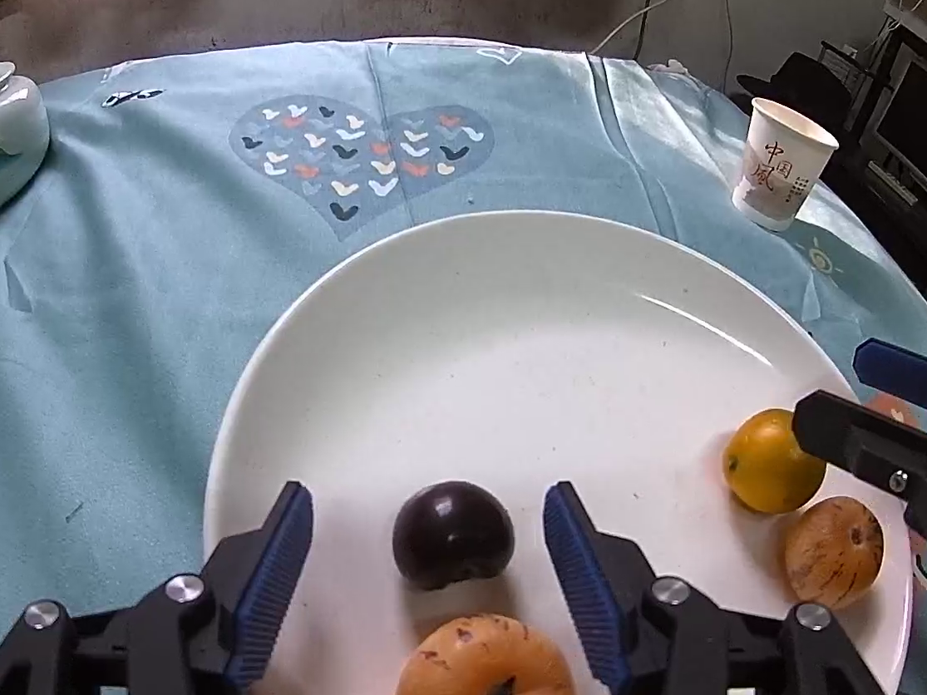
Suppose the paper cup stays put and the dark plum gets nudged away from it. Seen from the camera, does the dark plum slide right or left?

left

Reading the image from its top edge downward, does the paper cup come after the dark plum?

no

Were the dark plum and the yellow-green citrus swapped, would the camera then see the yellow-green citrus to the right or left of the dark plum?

left

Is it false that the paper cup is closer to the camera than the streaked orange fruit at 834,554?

yes

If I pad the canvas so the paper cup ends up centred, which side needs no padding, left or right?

left

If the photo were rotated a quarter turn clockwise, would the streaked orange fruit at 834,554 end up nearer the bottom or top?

bottom

